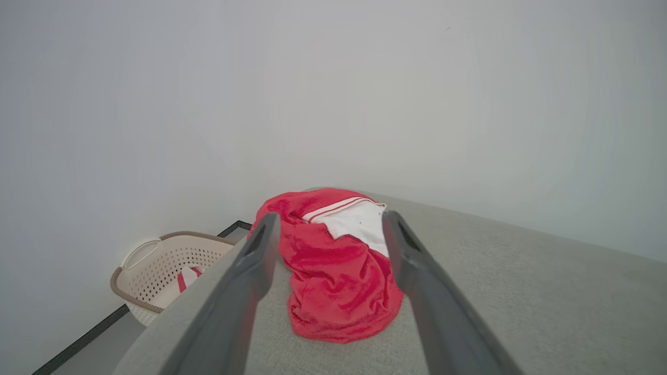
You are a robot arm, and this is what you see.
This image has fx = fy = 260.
Input: how far pixel [510, 28] from pixel [236, 228]
I need it in m.
Output: 0.958 meters
Input: Give the 3D distance separating pixel [462, 133] and pixel [82, 332]. I need it in m.
Output: 0.933 meters
Input: What's the camera depth reading for pixel [570, 332], in m?
Output: 0.247 meters
Input: Depth to pixel [371, 138], please. I need it in m.
Output: 0.647 meters
Input: What's the depth to pixel [510, 28], in m?
Output: 0.474 meters
Input: How far from the camera would you say pixel [518, 292] is, in m?
Output: 0.293 meters
Input: Which is the closer of the two, pixel [462, 133] or pixel [236, 228]?
Output: pixel [462, 133]
